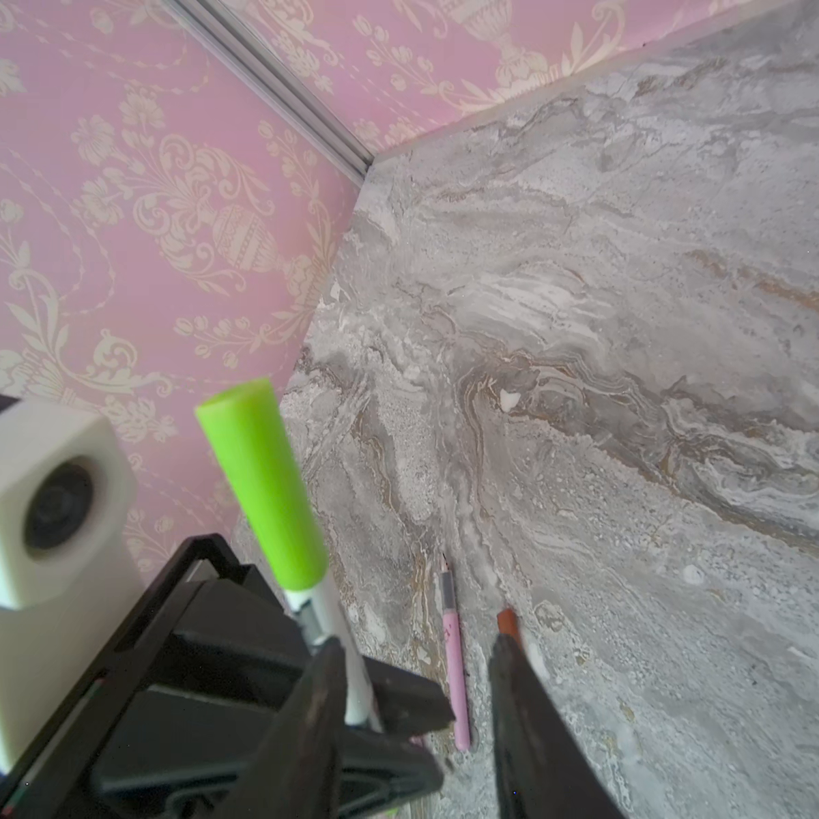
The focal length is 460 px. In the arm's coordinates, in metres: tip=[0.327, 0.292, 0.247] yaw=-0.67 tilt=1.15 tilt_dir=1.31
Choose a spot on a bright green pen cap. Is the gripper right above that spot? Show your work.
Bright green pen cap: at (266, 482)
Going straight down, the gripper lands at: (702, 681)
Error right in the image ≈ 0.003 m
Error up in the image ≈ 0.024 m
Image right, in the arm's axes = (cos(yaw), sin(yaw)) = (cos(-0.67), sin(-0.67)) = (0.784, -0.621)
Image up, in the arm's axes = (-sin(yaw), cos(yaw)) = (0.621, 0.784)
Move = error right × image right + error up × image up = 0.003 × (0.784, -0.621) + 0.024 × (0.621, 0.784) = (0.017, 0.017) m
Goal = tip + move = (0.327, 0.292) + (0.017, 0.017) = (0.344, 0.309) m
Length of the move = √(0.017² + 0.017²) = 0.024 m
Lined up (within 0.02 m)? 0.024 ≥ 0.02, so no
